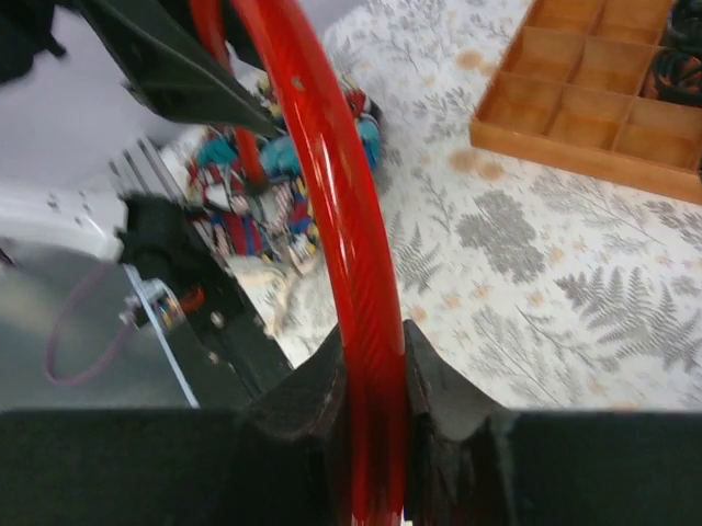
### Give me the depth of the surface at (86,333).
roughly 689 millimetres

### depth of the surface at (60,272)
roughly 754 millimetres

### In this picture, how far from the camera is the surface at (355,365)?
roughly 98 millimetres

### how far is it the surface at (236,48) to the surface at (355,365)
roughly 241 millimetres

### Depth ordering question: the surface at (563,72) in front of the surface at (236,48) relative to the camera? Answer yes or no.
no

